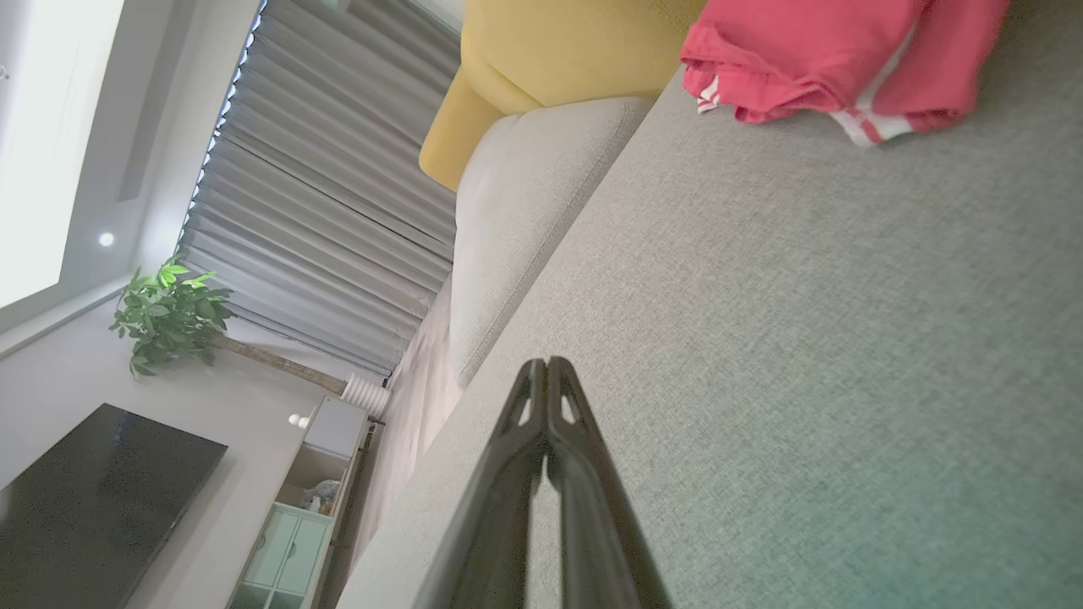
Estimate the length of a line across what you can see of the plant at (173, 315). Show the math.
Physical size ≈ 74.5 cm
Edge pixels: (144, 376), (193, 277)
Apparent size = √((193 - 144)² + (376 - 277)²) = 110 px
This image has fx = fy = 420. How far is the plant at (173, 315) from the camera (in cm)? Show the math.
Distance = focal length × physical size / apparent size = 420 × 74.5 / 110 = 284.5 cm
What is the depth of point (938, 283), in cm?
11.9
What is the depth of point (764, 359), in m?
0.16
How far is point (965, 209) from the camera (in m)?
0.12
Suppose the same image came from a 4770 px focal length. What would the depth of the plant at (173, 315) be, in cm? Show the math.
Distance = focal length × physical size / apparent size = 4770 × 74.5 / 110 = 3230.6 cm
